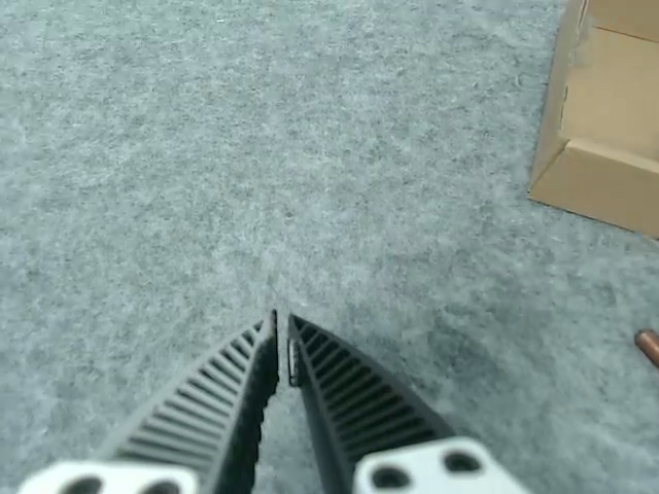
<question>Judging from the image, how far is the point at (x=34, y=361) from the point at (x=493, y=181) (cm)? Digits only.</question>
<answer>21.2</answer>
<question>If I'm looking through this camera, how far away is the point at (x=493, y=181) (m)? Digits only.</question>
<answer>0.222</answer>
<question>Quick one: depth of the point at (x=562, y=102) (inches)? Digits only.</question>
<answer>8.2</answer>
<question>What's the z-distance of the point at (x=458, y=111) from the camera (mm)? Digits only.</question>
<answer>241</answer>
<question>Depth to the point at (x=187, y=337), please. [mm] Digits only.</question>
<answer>185</answer>
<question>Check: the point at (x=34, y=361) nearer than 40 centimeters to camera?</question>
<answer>Yep.</answer>
